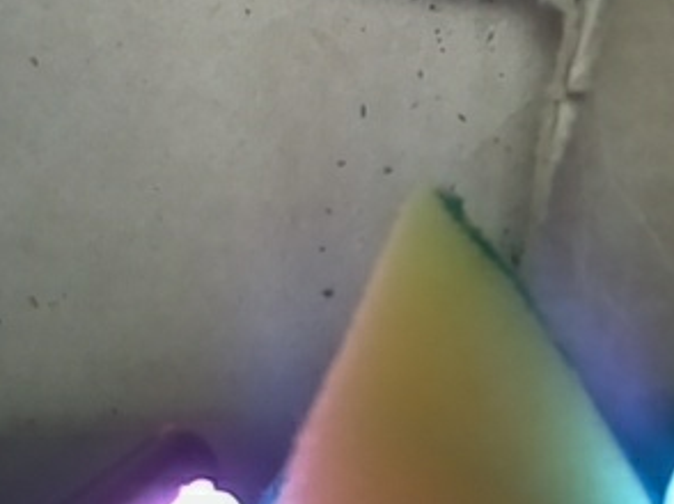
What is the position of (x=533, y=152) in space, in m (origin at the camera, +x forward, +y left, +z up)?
(0.074, -0.019, 0.010)

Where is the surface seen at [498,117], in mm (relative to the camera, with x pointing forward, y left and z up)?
(73, -16, 13)

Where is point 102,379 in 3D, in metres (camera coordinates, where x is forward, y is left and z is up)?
(0.077, 0.023, -0.012)

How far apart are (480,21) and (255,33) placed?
0.022 metres

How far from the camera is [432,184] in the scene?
7.5 centimetres

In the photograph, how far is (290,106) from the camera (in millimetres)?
74

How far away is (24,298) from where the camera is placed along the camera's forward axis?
0.076 meters

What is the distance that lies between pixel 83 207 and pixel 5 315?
0.042 ft

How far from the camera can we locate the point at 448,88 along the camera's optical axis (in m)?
0.073

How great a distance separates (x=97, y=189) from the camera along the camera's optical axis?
0.075 metres

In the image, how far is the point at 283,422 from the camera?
0.254ft

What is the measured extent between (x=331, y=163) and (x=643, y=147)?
0.030m

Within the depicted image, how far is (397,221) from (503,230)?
11 mm

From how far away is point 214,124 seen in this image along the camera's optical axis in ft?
0.243

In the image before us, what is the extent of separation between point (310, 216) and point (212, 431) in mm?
23

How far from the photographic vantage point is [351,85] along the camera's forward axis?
0.073 metres

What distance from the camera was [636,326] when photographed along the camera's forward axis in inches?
2.88
